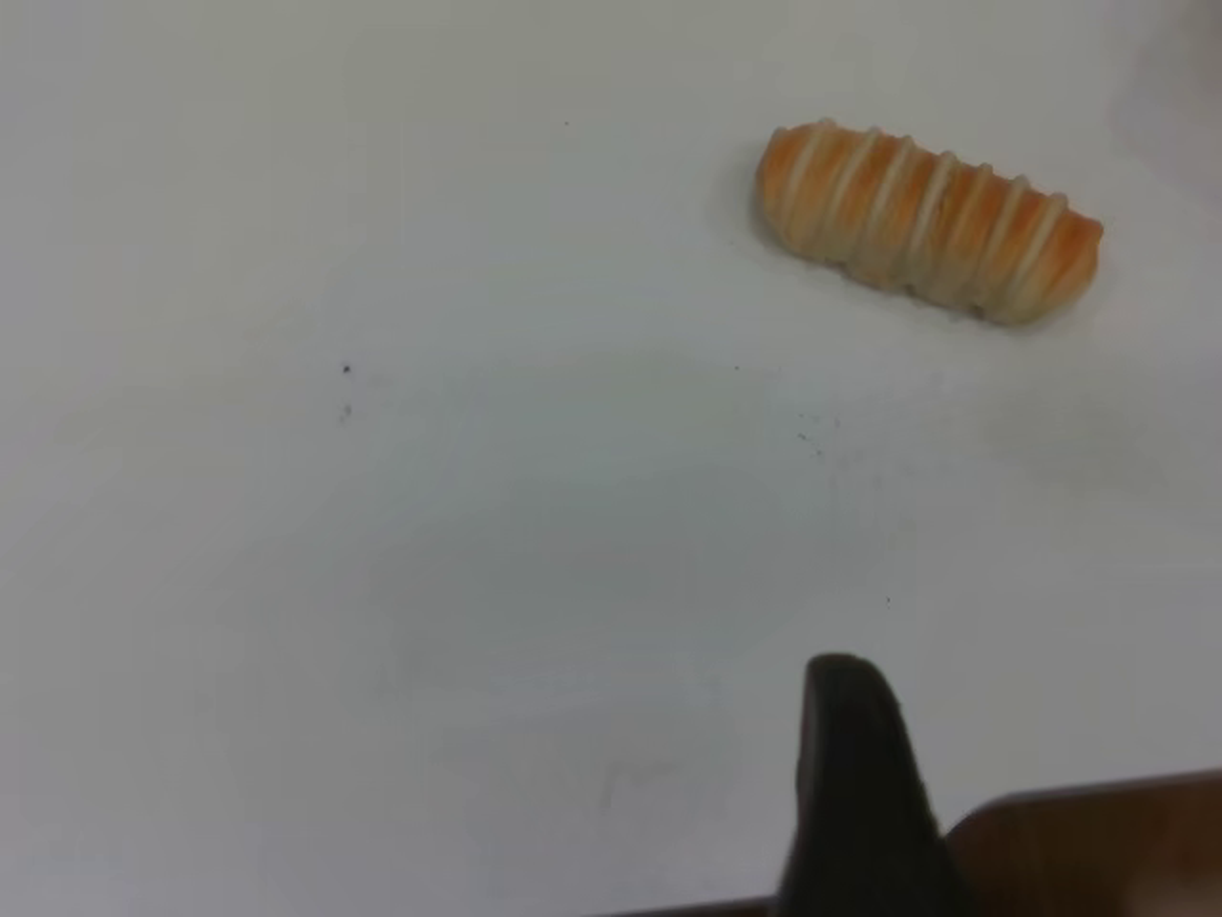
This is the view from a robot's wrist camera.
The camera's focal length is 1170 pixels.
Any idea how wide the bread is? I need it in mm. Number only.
54
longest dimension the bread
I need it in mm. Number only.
135
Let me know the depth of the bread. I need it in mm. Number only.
445
